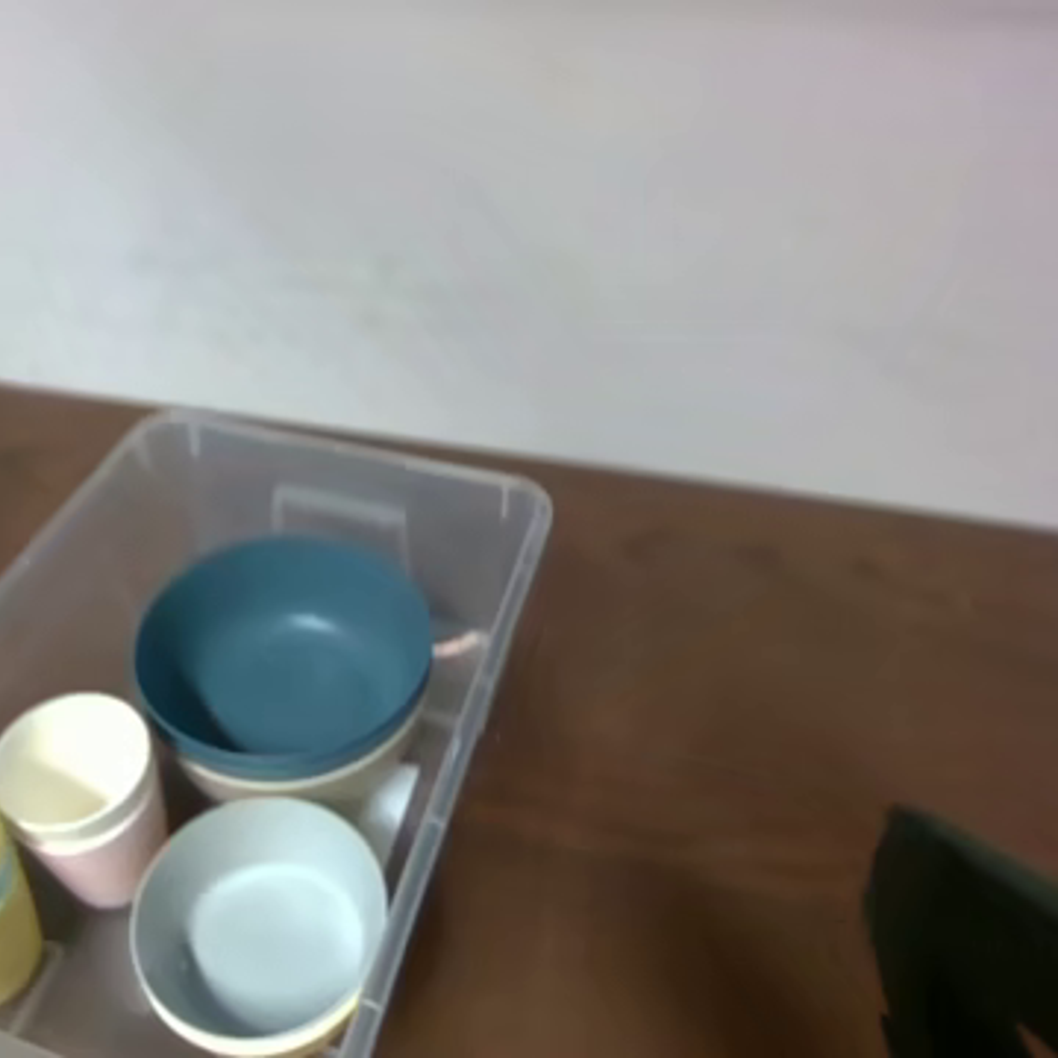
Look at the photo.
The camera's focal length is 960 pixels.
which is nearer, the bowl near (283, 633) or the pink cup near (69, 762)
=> The closer one is the pink cup.
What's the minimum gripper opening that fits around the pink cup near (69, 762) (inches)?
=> It's about 3.8 in across.
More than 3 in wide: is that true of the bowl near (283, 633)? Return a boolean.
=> true
